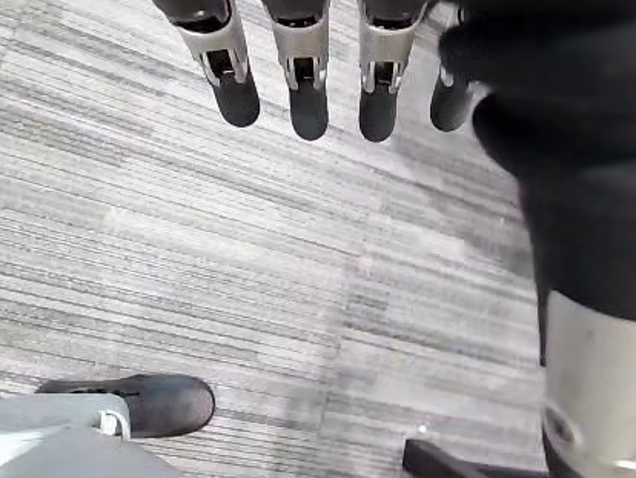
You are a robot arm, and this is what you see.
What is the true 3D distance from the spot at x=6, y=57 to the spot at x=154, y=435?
47.4 cm
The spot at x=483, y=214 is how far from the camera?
72.3 cm
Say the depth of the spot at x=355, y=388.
63.1 cm
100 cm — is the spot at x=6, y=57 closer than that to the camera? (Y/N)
Y
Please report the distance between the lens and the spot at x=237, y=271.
61.4 cm
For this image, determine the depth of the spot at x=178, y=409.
55.9 cm
